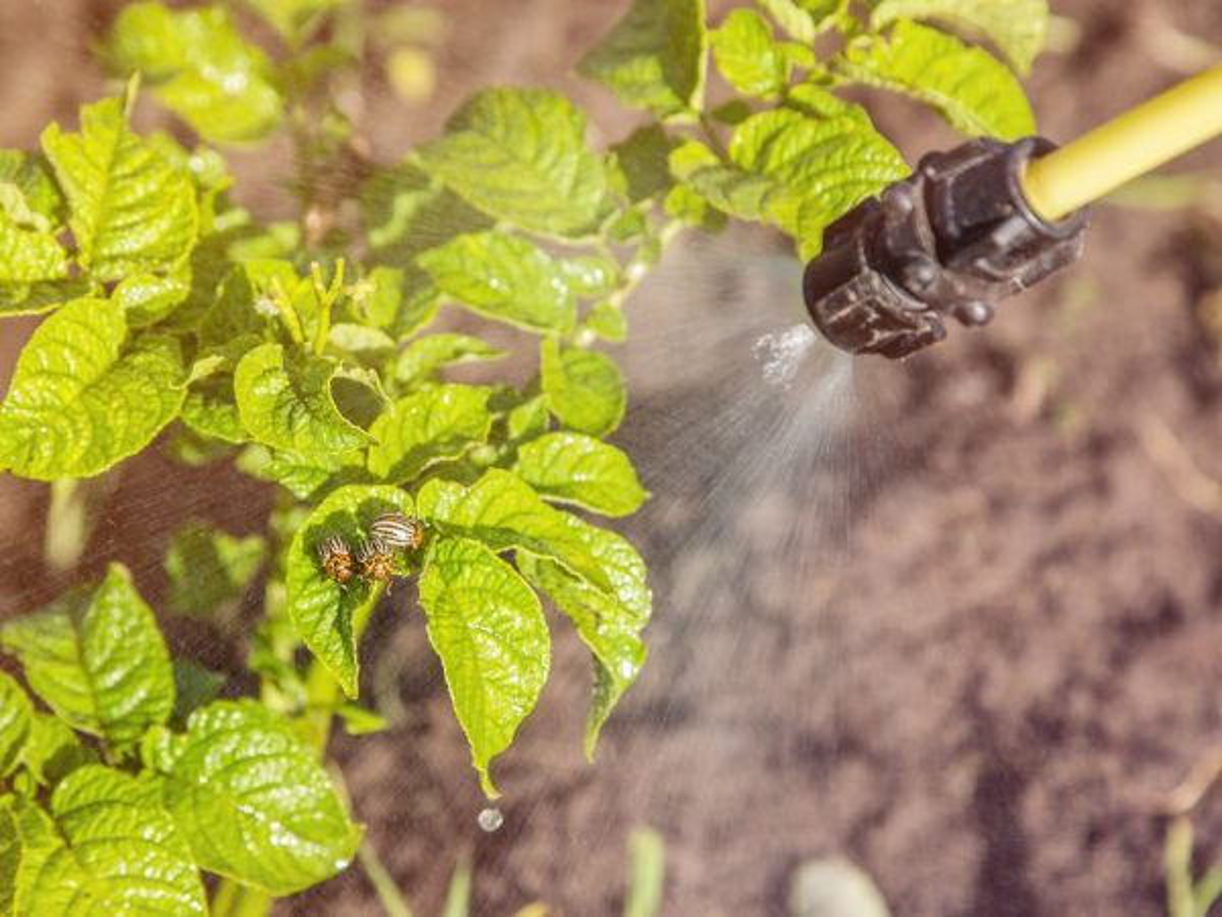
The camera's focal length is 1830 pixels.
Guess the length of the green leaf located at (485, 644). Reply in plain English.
It's 47 mm long.
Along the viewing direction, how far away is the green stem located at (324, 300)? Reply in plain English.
340 mm.
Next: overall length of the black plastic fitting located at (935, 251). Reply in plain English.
That's around 52 mm.
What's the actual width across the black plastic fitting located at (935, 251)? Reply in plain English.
Somewhere near 29 mm.
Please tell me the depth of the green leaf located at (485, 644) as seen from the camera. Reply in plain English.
Somewhere near 333 mm.
